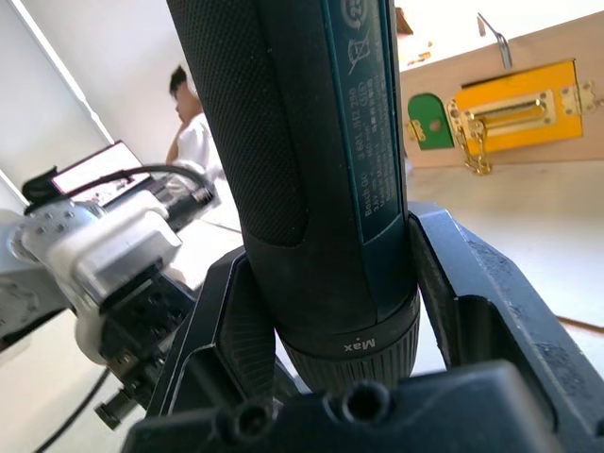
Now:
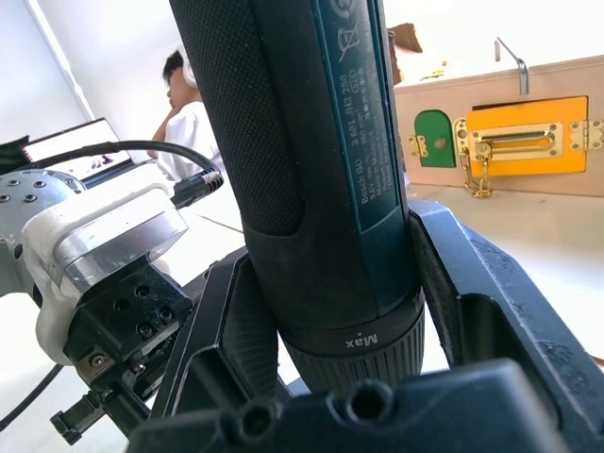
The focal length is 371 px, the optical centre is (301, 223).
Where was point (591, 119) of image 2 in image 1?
[580, 82]
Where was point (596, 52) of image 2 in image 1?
[577, 14]
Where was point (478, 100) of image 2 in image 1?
[466, 78]
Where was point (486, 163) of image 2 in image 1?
[481, 140]
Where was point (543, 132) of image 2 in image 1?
[534, 102]
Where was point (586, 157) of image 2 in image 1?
[581, 121]
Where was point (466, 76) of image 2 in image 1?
[450, 57]
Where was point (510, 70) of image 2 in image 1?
[492, 44]
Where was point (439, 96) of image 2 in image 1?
[428, 79]
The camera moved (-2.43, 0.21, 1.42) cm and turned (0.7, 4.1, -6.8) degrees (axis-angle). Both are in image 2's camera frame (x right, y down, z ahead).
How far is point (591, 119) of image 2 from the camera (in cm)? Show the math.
Match in image 1: (580, 82)
Lens distortion: small
With the camera's turn undone = (580, 82) rotated by (-0.7, -4.1, 6.8) degrees = (553, 125)
Disparity in x = 553 - 591 = -38 px
Pixels from centre = 553 - 301 = 252 px
Depth = (focal length × move right - pixels from centre × move ahead) / disparity = (371 × (-2.43) - 252 × 1.42) / (-38) = (-901.53 - 357.84) / (-38) = -1259.37 / (-38) = 33.1 cm
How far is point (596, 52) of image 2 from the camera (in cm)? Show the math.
Match in image 1: (577, 14)
Lens distortion: small
With the camera's turn undone = (577, 14) rotated by (-0.7, -4.1, 6.8) degrees = (557, 61)
Disparity in x = 557 - 596 = -39 px
Pixels from centre = 557 - 301 = 256 px
Depth = (focal length × move right - pixels from centre × move ahead) / disparity = (371 × (-2.43) - 256 × 1.42) / (-39) = (-901.53 - 363.52) / (-39) = -1265.05 / (-39) = 32.4 cm
